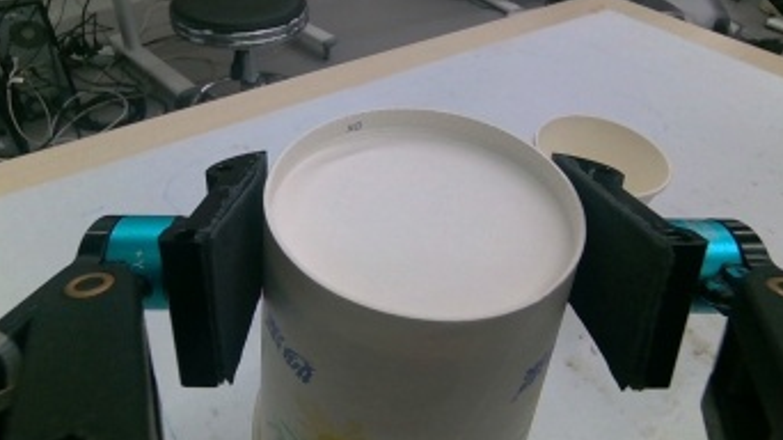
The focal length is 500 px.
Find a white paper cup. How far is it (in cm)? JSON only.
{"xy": [591, 138], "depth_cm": 29.3}
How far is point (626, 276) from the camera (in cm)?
8.0
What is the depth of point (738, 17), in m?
2.412
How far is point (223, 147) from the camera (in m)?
0.384
